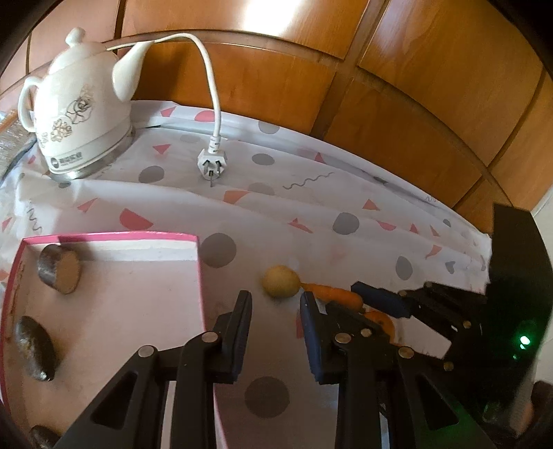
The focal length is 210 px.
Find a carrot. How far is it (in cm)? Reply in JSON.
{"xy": [350, 299], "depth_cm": 16.0}
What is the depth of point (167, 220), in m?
0.171
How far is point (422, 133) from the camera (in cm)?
26.5
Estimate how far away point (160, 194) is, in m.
0.172
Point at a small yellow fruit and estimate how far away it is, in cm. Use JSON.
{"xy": [281, 283], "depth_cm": 15.2}
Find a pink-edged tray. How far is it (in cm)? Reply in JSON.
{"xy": [137, 293], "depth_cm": 12.9}
